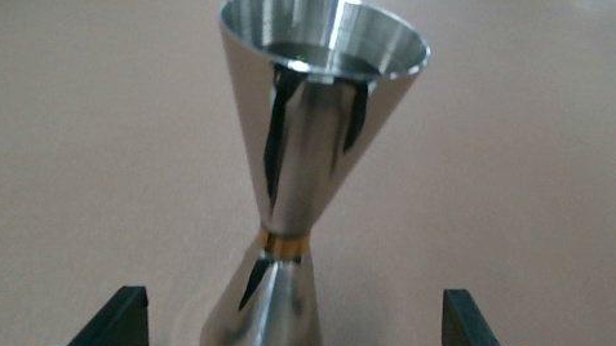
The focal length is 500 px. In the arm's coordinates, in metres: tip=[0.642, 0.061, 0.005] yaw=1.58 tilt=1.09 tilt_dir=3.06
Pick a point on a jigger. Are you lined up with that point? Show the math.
Jigger: pixel (317, 91)
Spot straight below the gripper: (297, 297)
Gap right in the image: about -0.008 m (as if seen from straight overhead; perspective puts the point's pixel right of the landing spot)
Gap up in the image: about -0.024 m (as if seen from straight overhead; perspective puts the point's pixel above the landing spot)
Image right, in the arm's axes = (cos(yaw), sin(yaw)) = (cos(1.58), sin(1.58)) = (-0.009, 1.000)
Image up, in the arm's axes = (-sin(yaw), cos(yaw)) = (-1.000, -0.009)
Move = gap right * image right + gap up * image up = -0.008 * (-0.009, 1.000) + (-0.024) * (-1.000, -0.009) = (0.024, -0.008) m
New position = tip + move = (0.642, 0.061) + (0.024, -0.008) = (0.666, 0.053) m
Length of the move = sqrt(0.024^2 + (-0.008)^2) = 0.025 m
Lined up (within 0.02 m)? 0.025 >= 0.02, so no
